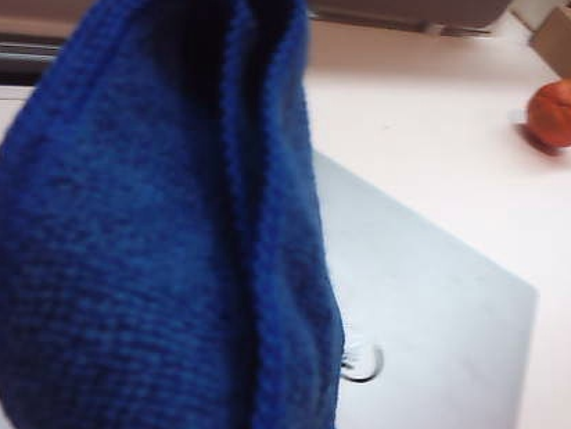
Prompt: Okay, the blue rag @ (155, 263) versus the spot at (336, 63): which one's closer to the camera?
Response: The blue rag @ (155, 263).

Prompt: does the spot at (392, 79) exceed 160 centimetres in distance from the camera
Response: No.

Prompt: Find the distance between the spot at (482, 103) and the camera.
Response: ~75.3 centimetres.

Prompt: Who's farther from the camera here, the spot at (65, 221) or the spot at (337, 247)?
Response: The spot at (337, 247).

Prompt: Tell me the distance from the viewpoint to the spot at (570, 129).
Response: ~69.8 centimetres.

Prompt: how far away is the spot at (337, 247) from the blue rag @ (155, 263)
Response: ~36.6 centimetres.

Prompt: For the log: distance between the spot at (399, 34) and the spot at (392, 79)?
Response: ~12.8 centimetres.

